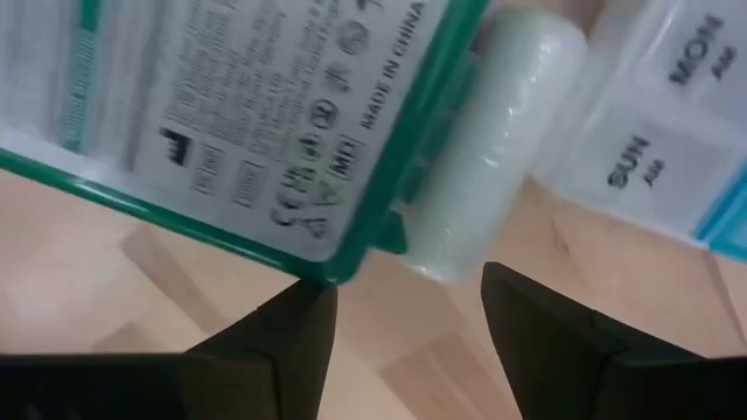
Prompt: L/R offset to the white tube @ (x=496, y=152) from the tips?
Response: Just about 0.020 m right.

